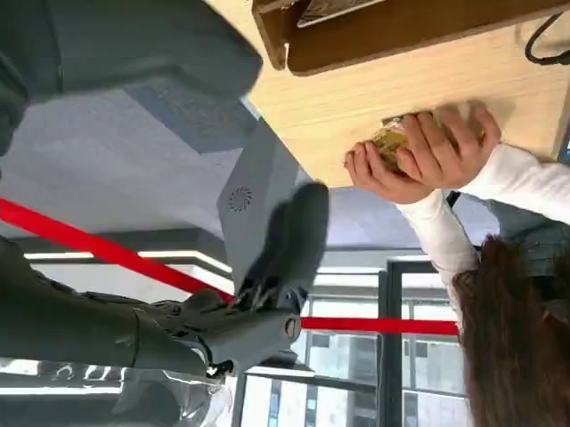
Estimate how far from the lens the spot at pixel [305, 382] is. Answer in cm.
383.1 centimeters
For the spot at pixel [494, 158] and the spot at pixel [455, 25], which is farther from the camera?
the spot at pixel [494, 158]
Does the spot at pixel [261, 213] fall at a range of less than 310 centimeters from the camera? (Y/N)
Y
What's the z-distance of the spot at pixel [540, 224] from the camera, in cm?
78.4 centimeters
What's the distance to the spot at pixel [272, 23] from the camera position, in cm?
18.8 centimeters
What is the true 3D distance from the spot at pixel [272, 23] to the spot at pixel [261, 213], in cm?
118.2 centimeters
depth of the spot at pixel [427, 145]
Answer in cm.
43.6 centimeters
